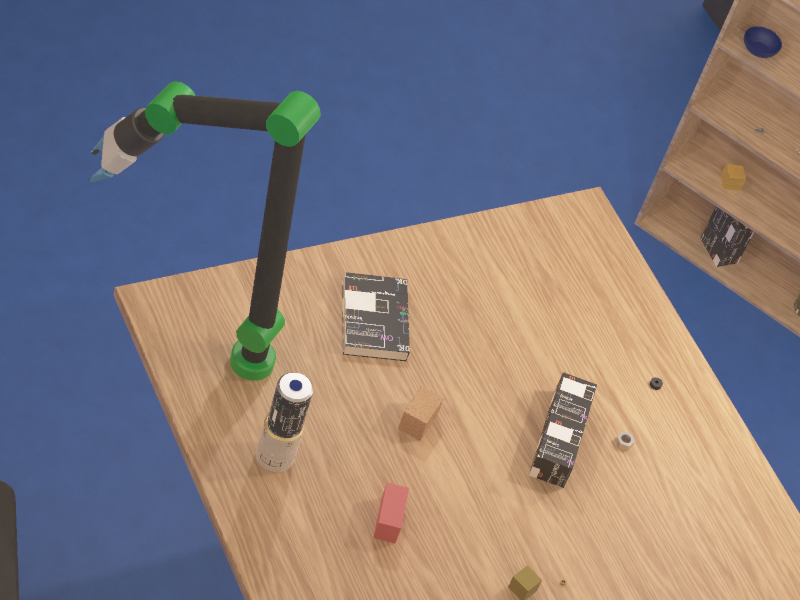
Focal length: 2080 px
Question: I want to know how far the box at (420, 413) is from the camera. Report lengths in cm. Roughly is fine. Don't use digits.
Answer: Three hundred ninety-six centimetres

Question: The can at (289, 406) — depth? Report lengths in cm. Roughly is fine. Don't use digits.
Answer: Three hundred seventy-two centimetres

Question: Between the spot at pixel (145, 554) and the block at (525, 583), which is at greater depth?
Answer: The spot at pixel (145, 554)

Question: Checking: how far is the nut at (627, 438) from my camera right now? Report lengths in cm. Roughly is fine. Don't use digits.
Answer: Four hundred nine centimetres

Question: is the spot at pixel (16, 297) behind the spot at pixel (361, 310) depth-wise
Answer: Yes

